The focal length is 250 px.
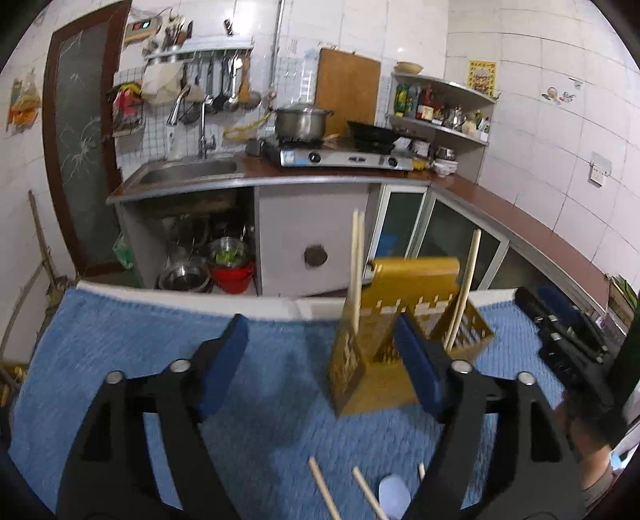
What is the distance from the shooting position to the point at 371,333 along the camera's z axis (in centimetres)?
26.5

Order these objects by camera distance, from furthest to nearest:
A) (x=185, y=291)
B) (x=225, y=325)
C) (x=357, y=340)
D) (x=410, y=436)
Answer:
1. (x=185, y=291)
2. (x=225, y=325)
3. (x=410, y=436)
4. (x=357, y=340)

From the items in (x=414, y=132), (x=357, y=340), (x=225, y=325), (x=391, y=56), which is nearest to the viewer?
(x=357, y=340)

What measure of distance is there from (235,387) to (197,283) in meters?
1.069

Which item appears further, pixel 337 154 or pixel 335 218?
pixel 335 218

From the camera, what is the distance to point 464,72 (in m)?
1.246

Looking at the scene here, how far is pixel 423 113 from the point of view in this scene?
1319mm

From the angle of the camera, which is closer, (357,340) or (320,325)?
(357,340)

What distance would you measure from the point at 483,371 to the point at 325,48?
1.647m

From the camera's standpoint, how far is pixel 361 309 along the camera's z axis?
0.237 meters

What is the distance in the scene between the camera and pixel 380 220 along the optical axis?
123.6cm

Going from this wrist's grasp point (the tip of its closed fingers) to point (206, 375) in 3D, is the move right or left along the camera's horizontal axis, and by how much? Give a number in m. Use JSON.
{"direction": "left", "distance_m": 0.036}

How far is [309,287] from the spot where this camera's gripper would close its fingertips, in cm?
128.3

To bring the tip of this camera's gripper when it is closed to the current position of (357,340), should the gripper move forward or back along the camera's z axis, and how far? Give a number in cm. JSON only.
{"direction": "forward", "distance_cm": 6.3}

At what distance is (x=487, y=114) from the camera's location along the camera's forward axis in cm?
119.4

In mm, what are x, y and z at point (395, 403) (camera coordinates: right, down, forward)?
(88, 172, 241)

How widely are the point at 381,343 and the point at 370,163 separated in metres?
1.002

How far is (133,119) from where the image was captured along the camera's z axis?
875mm

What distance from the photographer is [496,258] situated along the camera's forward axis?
2.934 ft

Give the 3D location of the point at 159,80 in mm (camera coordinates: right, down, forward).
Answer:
(-773, -845, 777)

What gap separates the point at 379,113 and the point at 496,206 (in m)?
0.991

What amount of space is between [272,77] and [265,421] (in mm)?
1487

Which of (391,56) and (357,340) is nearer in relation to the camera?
(357,340)

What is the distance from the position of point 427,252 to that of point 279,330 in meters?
1.222

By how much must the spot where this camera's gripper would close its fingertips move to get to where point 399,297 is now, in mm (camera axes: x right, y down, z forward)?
(80, 8, 108)

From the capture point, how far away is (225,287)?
1.185 m

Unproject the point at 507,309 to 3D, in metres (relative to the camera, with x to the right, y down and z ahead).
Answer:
(0.409, 0.119, 0.416)
